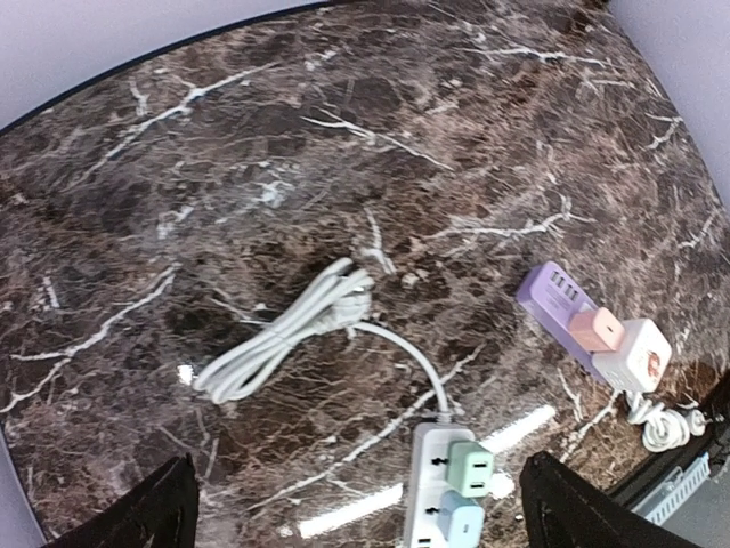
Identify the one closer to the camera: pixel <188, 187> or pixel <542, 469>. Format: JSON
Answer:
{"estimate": "pixel <542, 469>"}
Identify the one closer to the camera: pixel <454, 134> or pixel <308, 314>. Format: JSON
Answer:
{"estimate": "pixel <308, 314>"}
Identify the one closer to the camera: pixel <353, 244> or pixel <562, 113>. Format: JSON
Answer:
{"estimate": "pixel <353, 244>"}
